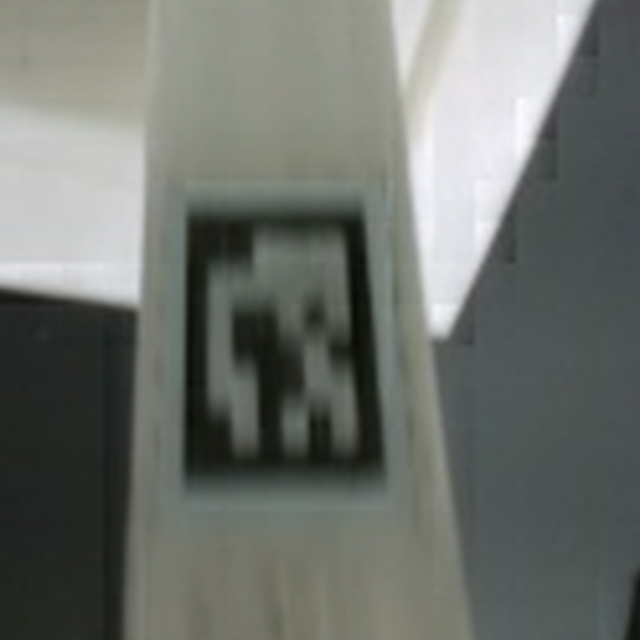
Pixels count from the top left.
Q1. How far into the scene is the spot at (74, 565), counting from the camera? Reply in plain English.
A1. The camera sees the spot at (74, 565) at a depth of 25.2 centimetres.

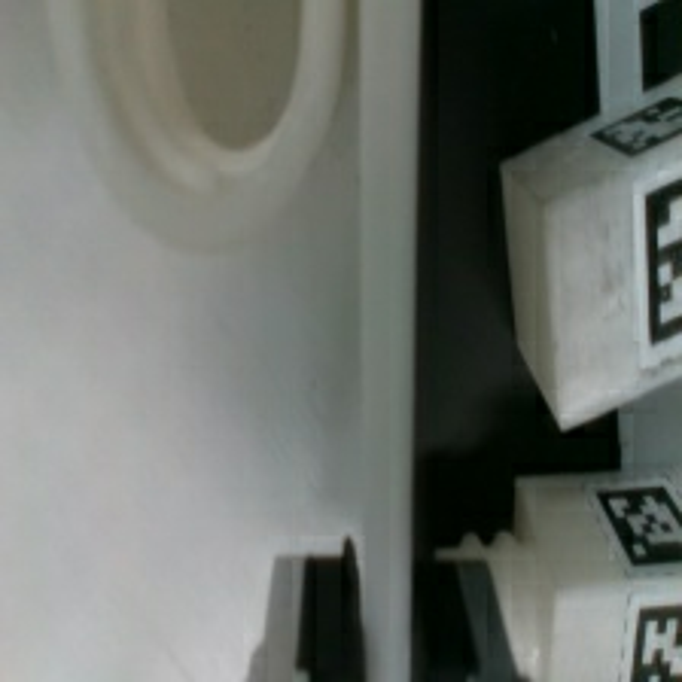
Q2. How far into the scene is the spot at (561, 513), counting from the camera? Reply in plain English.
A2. The camera sees the spot at (561, 513) at a depth of 13.7 centimetres.

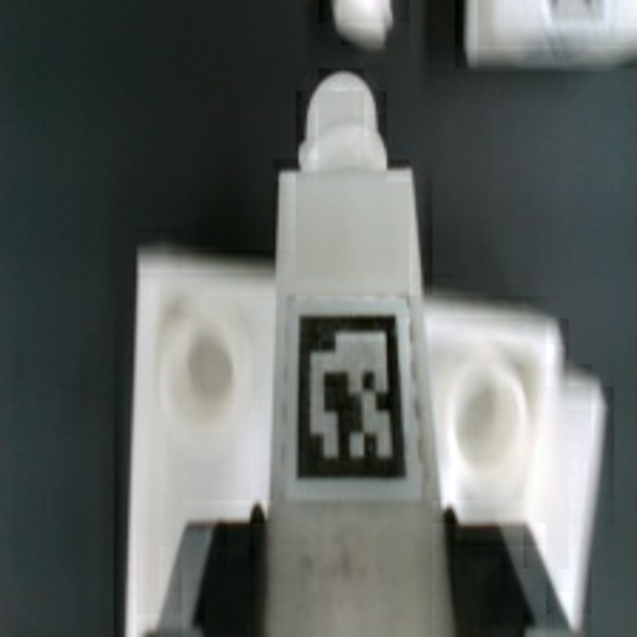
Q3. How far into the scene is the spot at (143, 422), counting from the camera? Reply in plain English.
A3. The camera sees the spot at (143, 422) at a depth of 20.2 centimetres.

